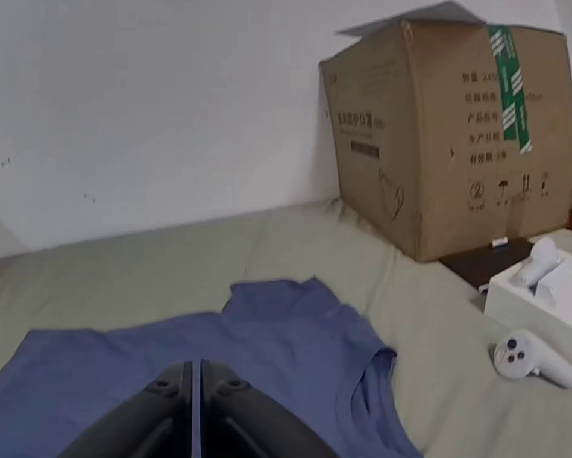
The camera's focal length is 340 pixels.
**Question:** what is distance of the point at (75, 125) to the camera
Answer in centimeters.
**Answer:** It's about 103.0 cm away.

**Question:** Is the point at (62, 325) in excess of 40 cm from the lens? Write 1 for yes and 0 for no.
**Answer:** 1

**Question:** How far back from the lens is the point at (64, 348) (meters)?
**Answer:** The camera is 0.503 m from the point at (64, 348).

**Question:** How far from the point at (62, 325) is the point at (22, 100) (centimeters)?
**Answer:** My estimate is 94.4 cm.

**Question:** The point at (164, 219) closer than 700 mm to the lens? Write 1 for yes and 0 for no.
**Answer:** 0

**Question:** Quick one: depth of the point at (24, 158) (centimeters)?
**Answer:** Roughly 102.0 cm.

